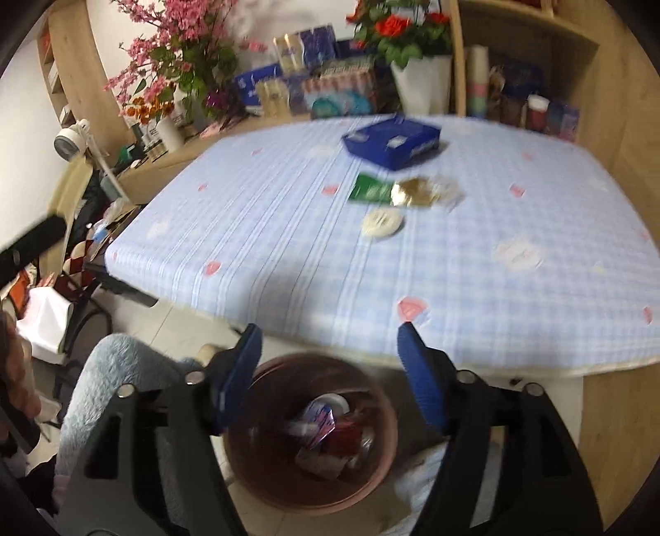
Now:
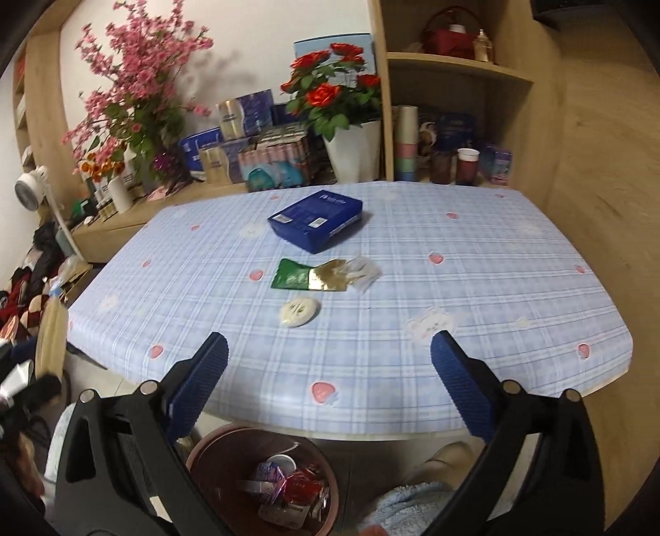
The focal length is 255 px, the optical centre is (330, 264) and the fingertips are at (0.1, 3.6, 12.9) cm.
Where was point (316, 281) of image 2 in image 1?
[400, 195]
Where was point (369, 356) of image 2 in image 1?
[460, 274]
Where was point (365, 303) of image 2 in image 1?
[452, 221]
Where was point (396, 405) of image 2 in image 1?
[488, 331]
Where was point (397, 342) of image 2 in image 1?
[488, 263]
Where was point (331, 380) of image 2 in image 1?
[421, 296]
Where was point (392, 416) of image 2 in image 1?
[483, 344]
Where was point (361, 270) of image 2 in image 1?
[446, 188]
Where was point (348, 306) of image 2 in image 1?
[435, 223]
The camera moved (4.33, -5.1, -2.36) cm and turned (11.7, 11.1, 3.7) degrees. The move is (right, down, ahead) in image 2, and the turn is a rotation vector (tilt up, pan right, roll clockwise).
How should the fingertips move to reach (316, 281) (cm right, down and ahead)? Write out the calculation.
Same point in image 1: (400, 195)
Lens distortion: too large to triangulate
Depth by eye ≈ 36.4 cm
Right of the camera = (x - centre x) * depth / focal length = (316 - 330) * 36.4 / 255 = -2.0 cm
Down from the camera = (y - centre y) * depth / focal length = (281 - 264) * 36.4 / 255 = 2.4 cm
Offset = (right, down, depth) - fingertips = (-2.0, 2.4, 36.4) - (0.1, 3.6, 12.9) = (-2.1, -1.2, 23.5) cm
If I closed now, would that point be between the fingertips? no
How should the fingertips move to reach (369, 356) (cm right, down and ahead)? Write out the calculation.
Same point in image 1: (460, 274)
Lens distortion: too large to triangulate
Depth by eye ≈ 27.6 cm
Right of the camera ≈ 4.4 cm
Down from the camera ≈ 10.5 cm
Offset = (right, down, depth) - fingertips = (4.4, 10.5, 27.6) - (0.1, 3.6, 12.9) = (4.3, 6.9, 14.7) cm
If I closed now, would that point be between the fingertips? no
